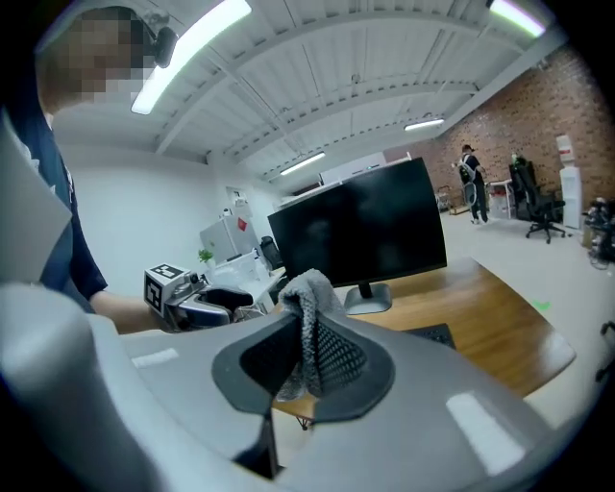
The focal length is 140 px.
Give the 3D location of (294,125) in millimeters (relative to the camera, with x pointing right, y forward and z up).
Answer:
(-255, 2217, 2107)

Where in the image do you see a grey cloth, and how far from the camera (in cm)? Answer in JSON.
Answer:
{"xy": [308, 321], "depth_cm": 8.7}

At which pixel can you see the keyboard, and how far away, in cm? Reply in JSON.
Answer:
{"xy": [431, 333], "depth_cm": 26.1}

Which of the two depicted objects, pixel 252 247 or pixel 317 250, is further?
pixel 252 247

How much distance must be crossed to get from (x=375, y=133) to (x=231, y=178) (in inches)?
149.42

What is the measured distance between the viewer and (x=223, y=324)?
17.6cm

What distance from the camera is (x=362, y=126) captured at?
2.914 metres

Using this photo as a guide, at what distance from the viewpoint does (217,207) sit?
2.175 metres

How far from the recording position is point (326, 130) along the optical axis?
2768 millimetres

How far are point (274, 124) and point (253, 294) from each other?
8.868ft

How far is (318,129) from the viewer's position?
2.667 m

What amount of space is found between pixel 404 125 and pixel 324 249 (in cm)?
482.6

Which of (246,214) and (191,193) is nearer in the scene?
(191,193)

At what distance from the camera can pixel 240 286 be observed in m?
1.038

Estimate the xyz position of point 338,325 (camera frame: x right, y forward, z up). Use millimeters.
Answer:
(17, 75, -48)

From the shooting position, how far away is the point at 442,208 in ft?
11.167

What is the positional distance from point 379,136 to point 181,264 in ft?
16.817

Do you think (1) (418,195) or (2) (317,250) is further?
(2) (317,250)

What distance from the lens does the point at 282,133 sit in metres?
2.202
